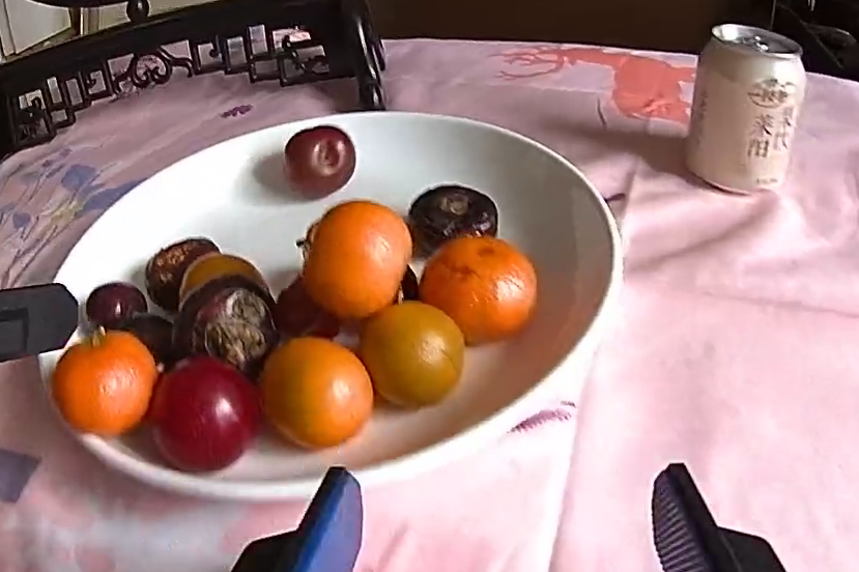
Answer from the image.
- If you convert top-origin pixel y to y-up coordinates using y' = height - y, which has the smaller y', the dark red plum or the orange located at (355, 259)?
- The orange.
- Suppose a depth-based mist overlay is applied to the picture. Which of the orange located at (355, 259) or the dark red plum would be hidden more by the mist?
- The dark red plum.
